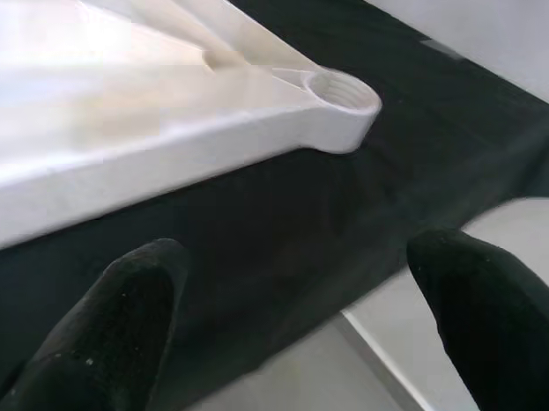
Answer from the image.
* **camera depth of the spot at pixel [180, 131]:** 19.5 cm
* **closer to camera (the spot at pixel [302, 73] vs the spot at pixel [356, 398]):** the spot at pixel [302, 73]
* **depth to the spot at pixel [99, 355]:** 6.0 cm
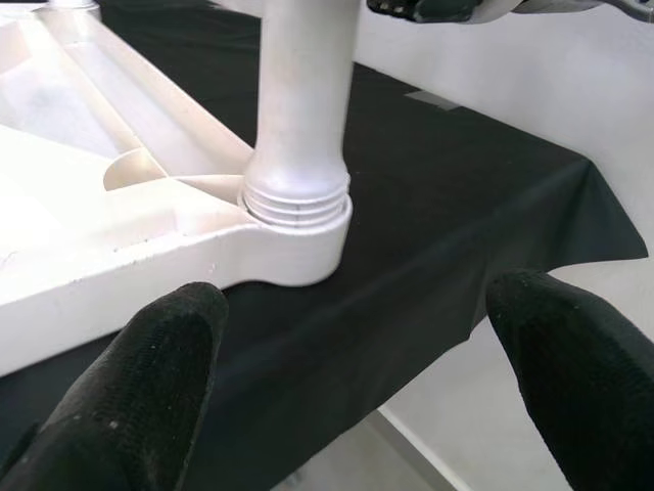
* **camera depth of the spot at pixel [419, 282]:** 25.4 cm
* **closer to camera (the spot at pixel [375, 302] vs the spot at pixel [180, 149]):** the spot at pixel [375, 302]
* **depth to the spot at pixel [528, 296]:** 8.4 cm
